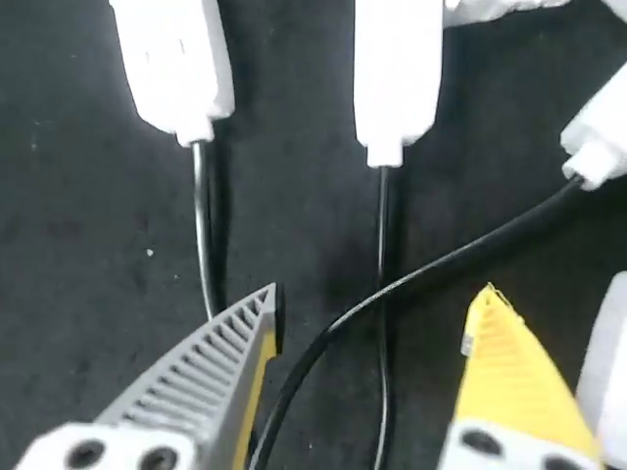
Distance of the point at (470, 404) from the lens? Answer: 8.4 cm
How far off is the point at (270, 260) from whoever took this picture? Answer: 14.6 cm
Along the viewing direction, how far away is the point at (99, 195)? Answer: 16.2 cm
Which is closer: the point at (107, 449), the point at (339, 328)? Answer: The point at (107, 449)
